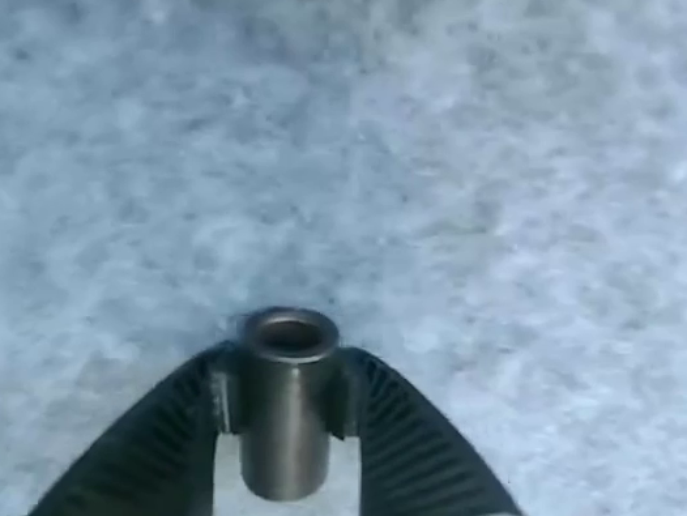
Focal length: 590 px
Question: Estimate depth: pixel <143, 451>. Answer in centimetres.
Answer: Pixel <143, 451> sits about 9.3 cm away.

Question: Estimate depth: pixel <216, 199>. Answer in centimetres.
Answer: Pixel <216, 199> sits about 10.8 cm away.

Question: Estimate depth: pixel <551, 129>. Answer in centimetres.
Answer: Pixel <551, 129> sits about 9.9 cm away.

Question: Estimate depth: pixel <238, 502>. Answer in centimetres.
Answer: Pixel <238, 502> sits about 13.8 cm away.

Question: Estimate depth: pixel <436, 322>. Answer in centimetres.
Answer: Pixel <436, 322> sits about 11.6 cm away.

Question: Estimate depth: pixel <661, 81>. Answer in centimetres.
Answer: Pixel <661, 81> sits about 9.6 cm away.

